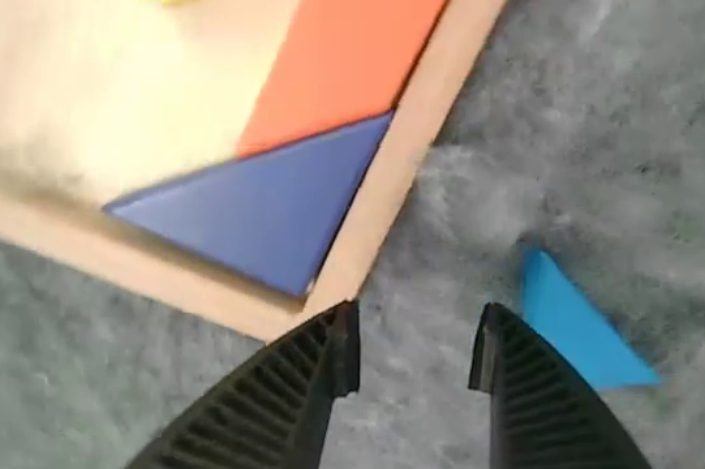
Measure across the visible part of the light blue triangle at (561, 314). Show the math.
True size ≈ 3.9 cm
Edges: (520, 270), (626, 385)
Apparent size = √((626 − 520)² + (385 − 270)²) = 156 px
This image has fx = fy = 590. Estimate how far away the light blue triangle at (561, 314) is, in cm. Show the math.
Distance = focal length × true size / apparent size = 590 × 3.9 / 156 = 14.8 cm
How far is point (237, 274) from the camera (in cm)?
13.9
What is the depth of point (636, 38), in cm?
12.9
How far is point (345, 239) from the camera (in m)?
0.134
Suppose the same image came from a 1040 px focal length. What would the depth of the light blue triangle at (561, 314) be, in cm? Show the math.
Distance = focal length × true size / apparent size = 1040 × 3.9 / 156 = 26.0 cm
